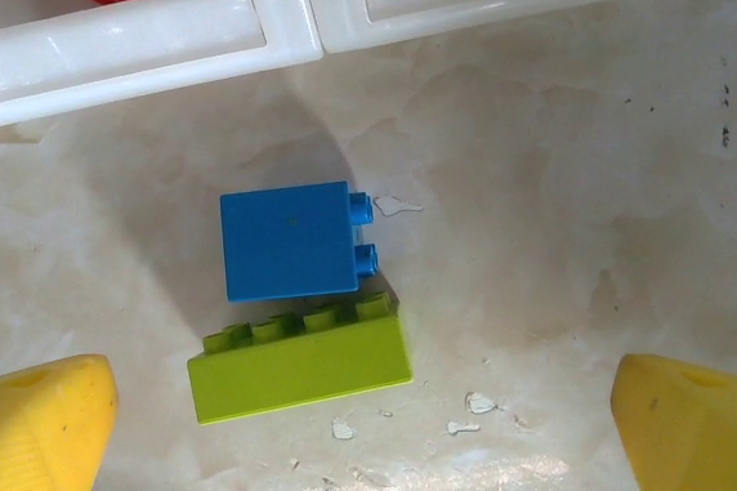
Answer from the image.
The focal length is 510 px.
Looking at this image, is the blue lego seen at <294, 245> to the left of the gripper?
Yes.

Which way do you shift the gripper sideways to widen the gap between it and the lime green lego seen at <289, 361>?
right

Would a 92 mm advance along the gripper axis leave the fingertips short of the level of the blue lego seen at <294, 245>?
No.

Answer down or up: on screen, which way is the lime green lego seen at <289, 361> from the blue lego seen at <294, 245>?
down

